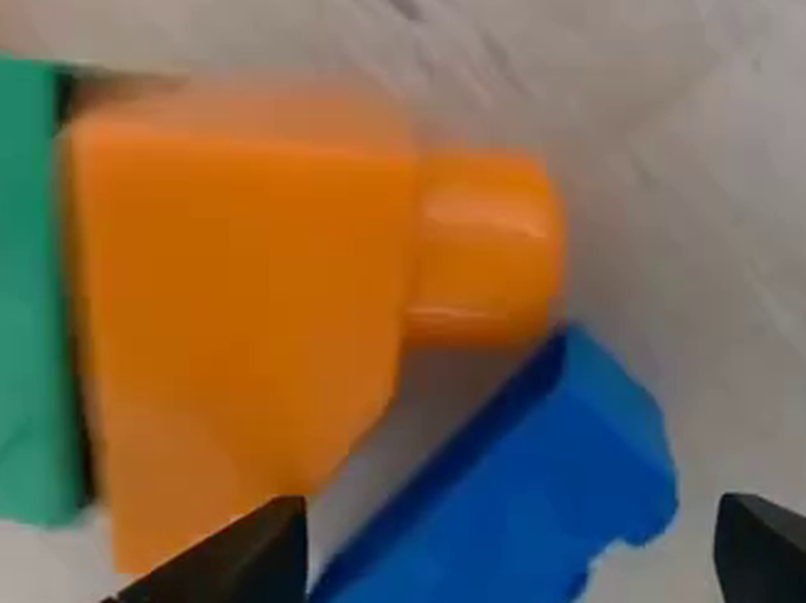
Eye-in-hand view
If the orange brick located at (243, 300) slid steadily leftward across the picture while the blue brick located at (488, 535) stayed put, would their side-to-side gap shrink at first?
no
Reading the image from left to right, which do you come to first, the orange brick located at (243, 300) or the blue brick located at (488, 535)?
the orange brick
